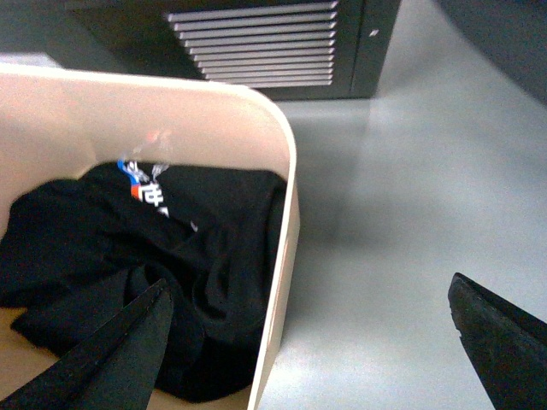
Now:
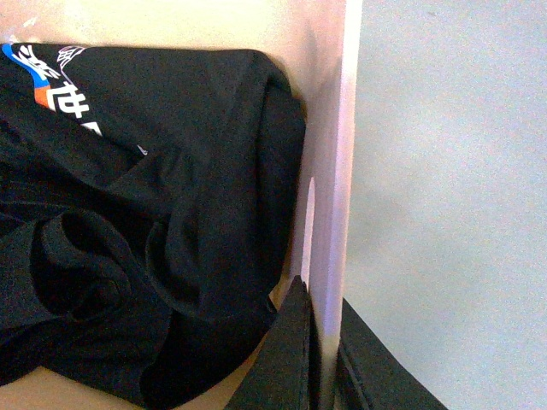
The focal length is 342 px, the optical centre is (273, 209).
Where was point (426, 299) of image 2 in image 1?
[427, 326]
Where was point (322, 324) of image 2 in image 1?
on the gripper
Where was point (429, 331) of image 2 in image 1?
[431, 357]
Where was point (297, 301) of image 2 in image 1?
on the gripper
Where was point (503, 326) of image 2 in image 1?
hidden
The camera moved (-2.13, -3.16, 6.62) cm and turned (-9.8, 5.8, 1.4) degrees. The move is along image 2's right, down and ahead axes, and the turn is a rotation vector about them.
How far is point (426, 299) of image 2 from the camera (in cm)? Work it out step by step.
Match in image 1: (427, 326)
Lens distortion: small
With the camera's turn undone = (427, 326) rotated by (9.8, -5.8, -1.4) degrees = (384, 257)
Parallax in x = 384 − 426 = -42 px
Pixels from centre = 384 − 273 = 111 px
Depth = (focal length × move right − pixels from centre × move ahead) / parallax = (342 × (-2.13) − 111 × 6.62) / (-42) = (-728.46 − 734.82) / (-42) = -1463.28 / (-42) = 34.8 cm
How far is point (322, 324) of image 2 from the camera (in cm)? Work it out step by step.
Match in image 1: it moves with the camera, so can't triangulate
Estimated depth ≈ 7.6 cm
